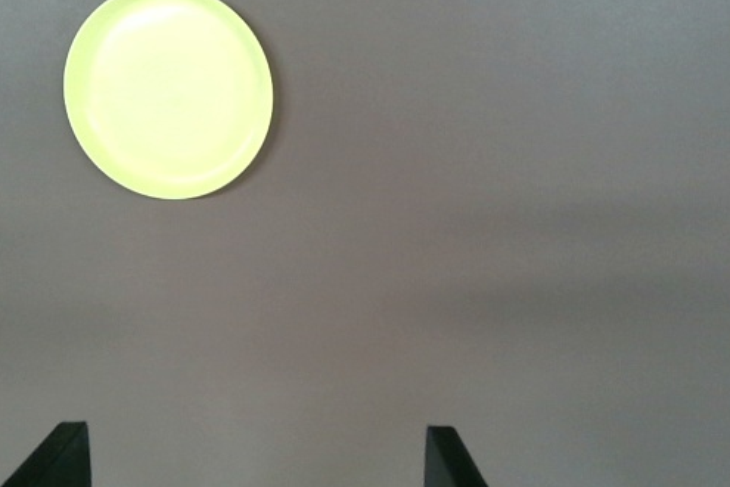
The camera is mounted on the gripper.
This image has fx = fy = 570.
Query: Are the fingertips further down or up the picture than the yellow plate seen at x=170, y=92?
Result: down
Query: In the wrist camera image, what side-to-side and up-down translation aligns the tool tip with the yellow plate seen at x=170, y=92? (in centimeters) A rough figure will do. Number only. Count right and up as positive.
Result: [-10, 14]
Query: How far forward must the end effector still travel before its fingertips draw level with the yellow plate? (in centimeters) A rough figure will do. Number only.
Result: 37
